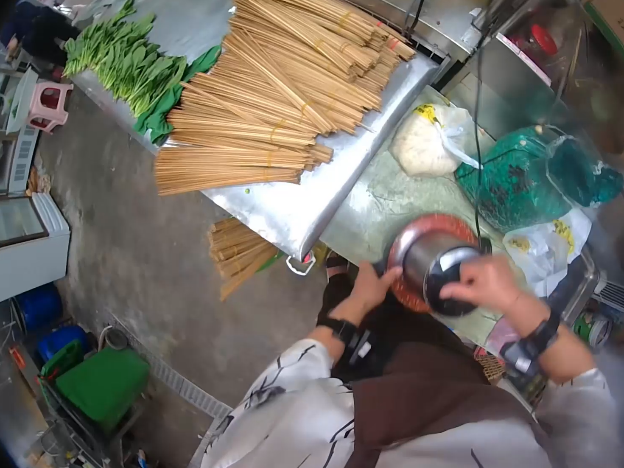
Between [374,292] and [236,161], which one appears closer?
[374,292]

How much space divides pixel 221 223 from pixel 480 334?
1.00 m

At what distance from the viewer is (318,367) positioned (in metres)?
0.34

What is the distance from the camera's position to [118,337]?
1.59 meters

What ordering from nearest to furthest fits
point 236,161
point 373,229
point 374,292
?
point 374,292
point 236,161
point 373,229

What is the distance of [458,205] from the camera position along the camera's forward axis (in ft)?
2.18

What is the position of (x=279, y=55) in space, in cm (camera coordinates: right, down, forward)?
(-8.8, -40.8, 50.1)

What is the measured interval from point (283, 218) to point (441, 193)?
438 mm

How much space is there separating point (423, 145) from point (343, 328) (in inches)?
18.09

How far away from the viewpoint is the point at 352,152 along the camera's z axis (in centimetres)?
56.8

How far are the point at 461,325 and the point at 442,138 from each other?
0.60m

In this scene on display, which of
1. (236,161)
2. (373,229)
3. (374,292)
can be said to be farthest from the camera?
(373,229)

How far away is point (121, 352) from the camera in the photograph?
1.66 metres

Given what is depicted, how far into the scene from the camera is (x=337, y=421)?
0.20m

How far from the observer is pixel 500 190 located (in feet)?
1.52

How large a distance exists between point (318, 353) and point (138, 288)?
1617mm

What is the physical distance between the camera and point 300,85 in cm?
50.8

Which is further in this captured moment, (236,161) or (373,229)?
(373,229)

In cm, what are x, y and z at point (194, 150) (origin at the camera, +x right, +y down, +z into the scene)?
(-29.3, -19.8, 57.1)

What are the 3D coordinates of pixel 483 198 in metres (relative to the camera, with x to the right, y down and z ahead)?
(0.417, -0.088, 0.537)

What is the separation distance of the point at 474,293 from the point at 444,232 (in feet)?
0.77

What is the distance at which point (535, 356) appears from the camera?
234 mm
